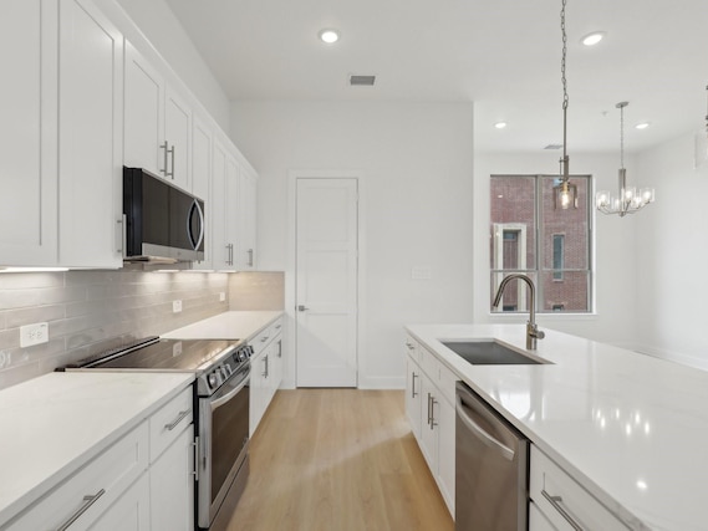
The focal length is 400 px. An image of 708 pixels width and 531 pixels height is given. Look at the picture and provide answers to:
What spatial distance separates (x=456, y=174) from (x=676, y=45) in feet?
6.54

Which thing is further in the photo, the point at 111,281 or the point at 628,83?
the point at 628,83

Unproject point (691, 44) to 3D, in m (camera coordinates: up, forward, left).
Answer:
(1.77, 3.29, -2.69)

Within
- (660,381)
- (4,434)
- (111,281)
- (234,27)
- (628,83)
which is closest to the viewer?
(4,434)

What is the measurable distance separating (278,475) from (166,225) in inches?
67.4

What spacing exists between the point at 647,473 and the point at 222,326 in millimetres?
2711

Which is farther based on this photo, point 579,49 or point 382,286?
point 382,286

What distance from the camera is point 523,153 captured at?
20.9 feet

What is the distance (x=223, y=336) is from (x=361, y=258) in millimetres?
2046

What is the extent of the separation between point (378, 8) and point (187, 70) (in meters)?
1.53

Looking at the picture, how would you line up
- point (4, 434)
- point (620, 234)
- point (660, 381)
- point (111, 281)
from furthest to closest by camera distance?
point (620, 234), point (111, 281), point (660, 381), point (4, 434)

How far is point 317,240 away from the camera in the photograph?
4.30 metres

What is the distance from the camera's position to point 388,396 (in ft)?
13.5

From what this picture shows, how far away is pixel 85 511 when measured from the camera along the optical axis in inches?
38.7

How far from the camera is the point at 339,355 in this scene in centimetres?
432

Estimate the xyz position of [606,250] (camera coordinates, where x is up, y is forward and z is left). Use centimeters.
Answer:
(23, 636, -391)

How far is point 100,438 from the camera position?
1035 millimetres

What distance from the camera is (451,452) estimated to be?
1.94 meters

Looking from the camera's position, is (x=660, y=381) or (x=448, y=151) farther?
(x=448, y=151)

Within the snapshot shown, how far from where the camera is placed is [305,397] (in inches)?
158

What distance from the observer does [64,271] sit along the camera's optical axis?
5.66 ft

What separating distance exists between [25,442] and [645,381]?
6.81 feet

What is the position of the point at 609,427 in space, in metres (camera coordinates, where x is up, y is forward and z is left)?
(-0.45, 1.15, -0.71)
